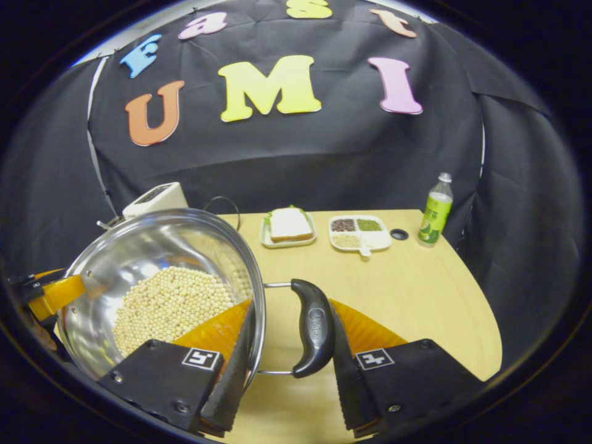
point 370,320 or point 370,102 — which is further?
point 370,102

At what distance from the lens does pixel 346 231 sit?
1.710ft

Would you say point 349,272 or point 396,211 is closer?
point 349,272

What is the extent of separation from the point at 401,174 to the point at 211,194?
0.767m

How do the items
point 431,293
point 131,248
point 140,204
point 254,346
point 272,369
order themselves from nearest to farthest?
point 254,346, point 131,248, point 272,369, point 431,293, point 140,204

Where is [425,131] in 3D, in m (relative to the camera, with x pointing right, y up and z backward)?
(0.508, 0.400, -0.570)

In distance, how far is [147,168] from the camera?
63.4cm

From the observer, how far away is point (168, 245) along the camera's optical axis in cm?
20.8

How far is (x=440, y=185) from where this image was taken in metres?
0.364

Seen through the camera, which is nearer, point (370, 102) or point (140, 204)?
point (140, 204)

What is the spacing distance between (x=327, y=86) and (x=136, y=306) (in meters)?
0.826

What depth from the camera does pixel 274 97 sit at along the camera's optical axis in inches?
22.72

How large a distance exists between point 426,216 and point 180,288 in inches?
20.43

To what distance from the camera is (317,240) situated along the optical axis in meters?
0.517

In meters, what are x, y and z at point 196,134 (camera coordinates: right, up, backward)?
(-0.378, 0.388, -0.622)

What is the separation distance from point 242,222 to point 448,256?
62.0 cm

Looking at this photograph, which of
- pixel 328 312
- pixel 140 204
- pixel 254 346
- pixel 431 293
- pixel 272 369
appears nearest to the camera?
pixel 254 346

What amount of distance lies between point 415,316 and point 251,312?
0.327 metres

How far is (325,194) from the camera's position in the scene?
75.4cm

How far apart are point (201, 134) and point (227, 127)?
108 millimetres

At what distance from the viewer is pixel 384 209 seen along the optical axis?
2.546ft

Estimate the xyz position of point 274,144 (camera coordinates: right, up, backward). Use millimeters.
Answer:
(-77, 319, -665)

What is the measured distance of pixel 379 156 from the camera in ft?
2.161
